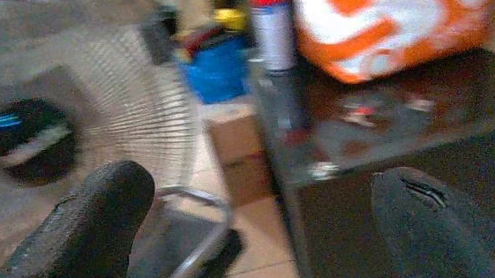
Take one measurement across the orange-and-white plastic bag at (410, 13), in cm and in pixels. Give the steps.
True size ≈ 33.7 cm
Edge pixels: (296, 13), (489, 13)
Size in the image = 489 - 296 = 193 px
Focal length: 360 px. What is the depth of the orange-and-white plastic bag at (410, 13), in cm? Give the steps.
Depth = focal length * true size / size in the image = 360 * 33.7 / 193 = 62.9 cm
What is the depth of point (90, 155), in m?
0.473
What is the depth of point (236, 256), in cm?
67.4
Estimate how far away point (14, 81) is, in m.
0.416
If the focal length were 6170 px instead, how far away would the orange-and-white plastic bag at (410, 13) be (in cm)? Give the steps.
Depth = focal length * true size / size in the image = 6170 * 33.7 / 193 = 1077.4 cm
